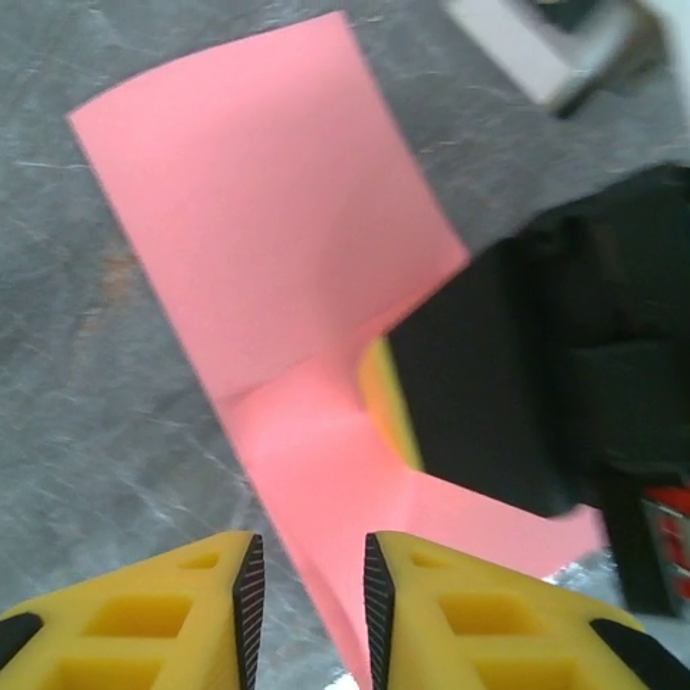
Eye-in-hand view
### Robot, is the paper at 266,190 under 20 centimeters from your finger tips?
Yes

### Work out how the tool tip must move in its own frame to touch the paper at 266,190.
Left 1.6 centimeters, up 3.8 centimeters, forward 11.4 centimeters

